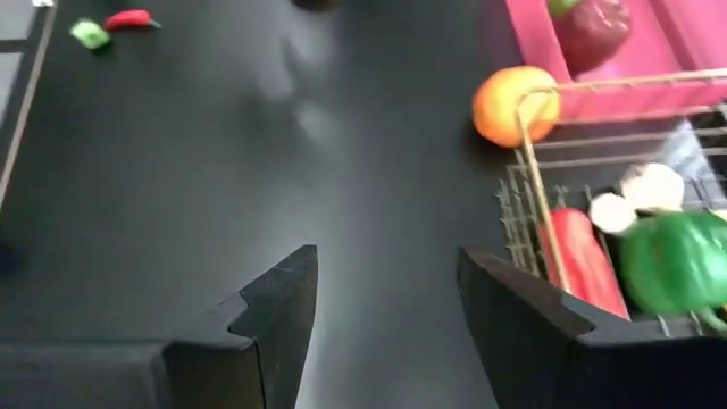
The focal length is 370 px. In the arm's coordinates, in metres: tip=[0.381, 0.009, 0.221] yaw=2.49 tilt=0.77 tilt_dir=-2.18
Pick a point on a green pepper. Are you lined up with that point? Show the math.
Green pepper: at (675, 242)
Where the gripper would land if lowered straight down: (383, 330)
Error right in the picture: about 0.216 m
Error up in the picture: about 0.055 m
Picture right, in the arm's axes = (cos(yaw), sin(yaw)) = (cos(2.49), sin(2.49)) = (-0.795, 0.606)
Picture up, in the arm's axes = (-sin(yaw), cos(yaw)) = (-0.606, -0.795)
Move = error right * picture right + error up * picture up = 0.216 * (-0.795, 0.606) + 0.055 * (-0.606, -0.795) = (-0.205, 0.087) m
New position = tip + move = (0.381, 0.009) + (-0.205, 0.087) = (0.176, 0.096) m
Distance to move = sqrt((-0.205)^2 + 0.087^2) = 0.223 m
Lined up (within 0.02 m)? 0.223 >= 0.02, so no
